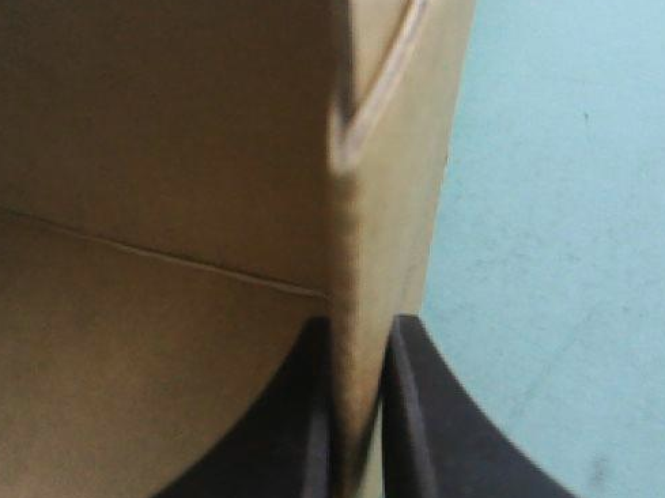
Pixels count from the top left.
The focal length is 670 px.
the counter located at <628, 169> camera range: 26.4cm
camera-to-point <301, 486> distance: 7.2cm
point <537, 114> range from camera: 27.7cm
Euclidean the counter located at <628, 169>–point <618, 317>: 6.3cm
